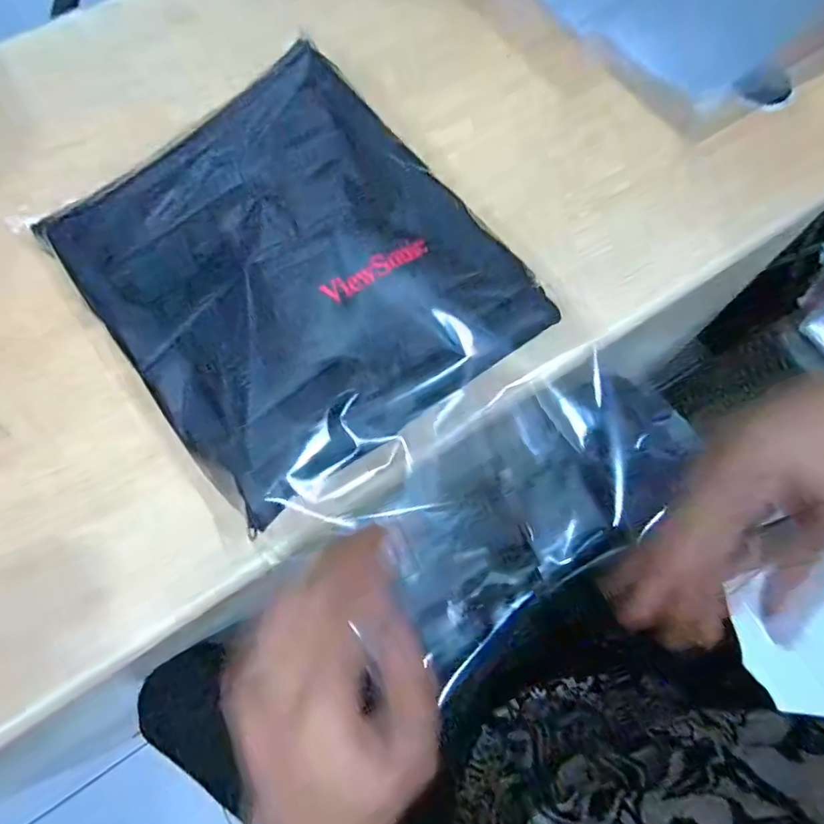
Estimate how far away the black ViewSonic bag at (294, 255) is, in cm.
37.7
